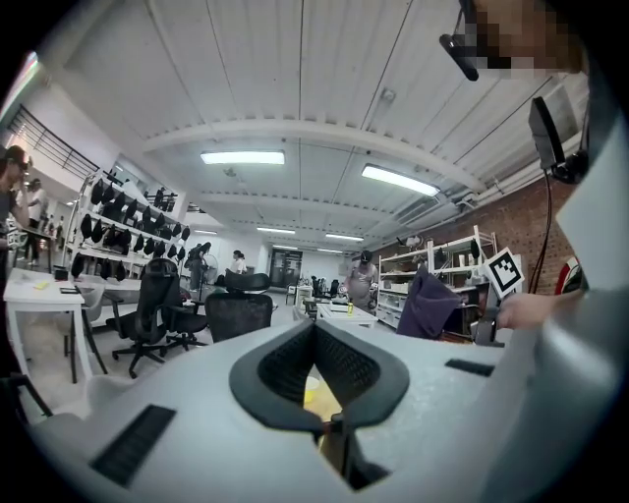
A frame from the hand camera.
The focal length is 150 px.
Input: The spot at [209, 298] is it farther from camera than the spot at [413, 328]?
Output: Yes.
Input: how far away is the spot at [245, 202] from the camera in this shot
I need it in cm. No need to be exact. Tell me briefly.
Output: It's roughly 336 centimetres from the lens.
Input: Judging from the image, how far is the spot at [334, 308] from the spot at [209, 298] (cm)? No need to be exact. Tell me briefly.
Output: ~141 centimetres
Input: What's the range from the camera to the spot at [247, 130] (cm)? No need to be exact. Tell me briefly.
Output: The depth is 138 centimetres.
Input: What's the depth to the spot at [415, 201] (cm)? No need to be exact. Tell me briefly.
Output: Roughly 272 centimetres from the viewpoint.
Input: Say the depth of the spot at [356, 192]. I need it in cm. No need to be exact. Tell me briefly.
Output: About 285 centimetres.
